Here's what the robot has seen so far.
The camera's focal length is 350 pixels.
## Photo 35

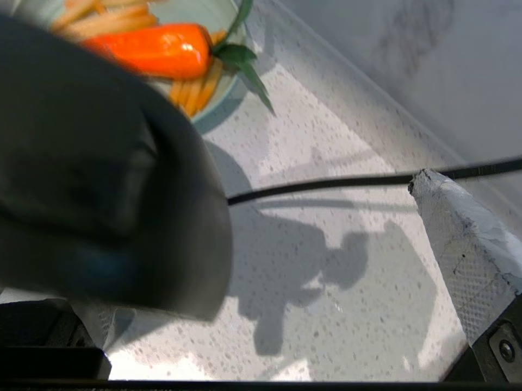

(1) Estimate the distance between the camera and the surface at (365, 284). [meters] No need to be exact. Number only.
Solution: 0.28
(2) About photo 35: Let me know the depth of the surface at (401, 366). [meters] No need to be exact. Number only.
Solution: 0.26
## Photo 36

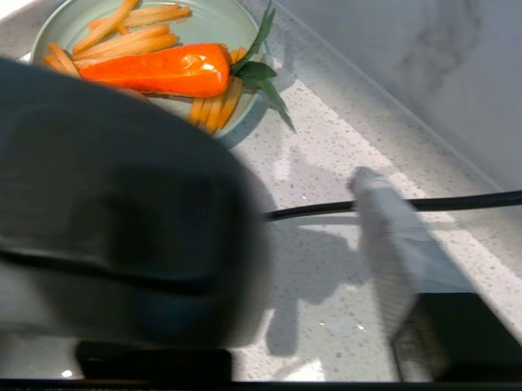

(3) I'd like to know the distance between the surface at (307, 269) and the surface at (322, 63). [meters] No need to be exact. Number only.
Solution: 0.18
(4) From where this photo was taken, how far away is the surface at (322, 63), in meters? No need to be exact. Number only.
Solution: 0.31
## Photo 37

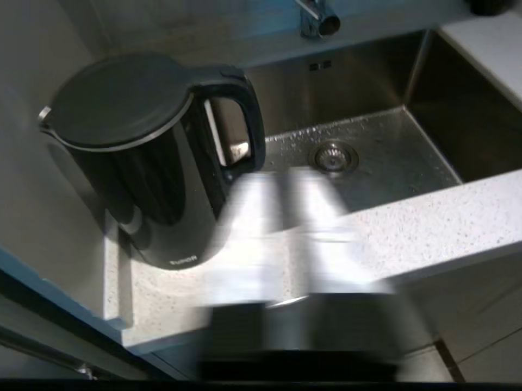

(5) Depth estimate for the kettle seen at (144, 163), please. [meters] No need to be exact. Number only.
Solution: 0.30
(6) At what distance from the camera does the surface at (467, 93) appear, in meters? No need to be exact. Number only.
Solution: 0.70
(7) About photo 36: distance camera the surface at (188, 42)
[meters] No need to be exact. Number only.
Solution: 0.36
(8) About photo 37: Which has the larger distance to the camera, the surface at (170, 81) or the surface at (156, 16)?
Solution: surface at (156, 16)
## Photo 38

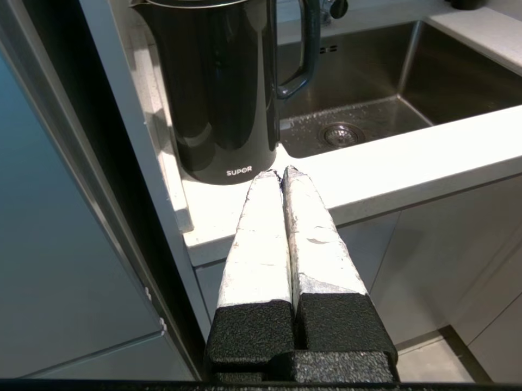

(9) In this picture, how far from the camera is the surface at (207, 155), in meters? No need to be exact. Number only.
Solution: 0.44
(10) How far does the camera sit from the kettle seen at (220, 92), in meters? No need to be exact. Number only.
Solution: 0.38
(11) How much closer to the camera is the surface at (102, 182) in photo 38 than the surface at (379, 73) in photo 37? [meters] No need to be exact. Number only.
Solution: 0.50
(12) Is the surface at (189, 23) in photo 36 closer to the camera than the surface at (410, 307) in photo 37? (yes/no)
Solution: Yes.
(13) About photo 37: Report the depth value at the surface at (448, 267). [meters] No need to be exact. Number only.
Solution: 0.45
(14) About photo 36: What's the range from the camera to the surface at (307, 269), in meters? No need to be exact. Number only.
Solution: 0.28
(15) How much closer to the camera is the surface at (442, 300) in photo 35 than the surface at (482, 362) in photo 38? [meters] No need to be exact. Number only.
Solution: 0.74
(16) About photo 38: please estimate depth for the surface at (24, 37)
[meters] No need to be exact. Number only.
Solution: 0.20
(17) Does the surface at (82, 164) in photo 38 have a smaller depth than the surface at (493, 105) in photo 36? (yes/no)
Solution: No.
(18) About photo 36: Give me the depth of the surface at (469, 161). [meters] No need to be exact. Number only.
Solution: 0.28
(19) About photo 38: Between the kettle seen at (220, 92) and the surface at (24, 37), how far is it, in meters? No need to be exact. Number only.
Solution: 0.20
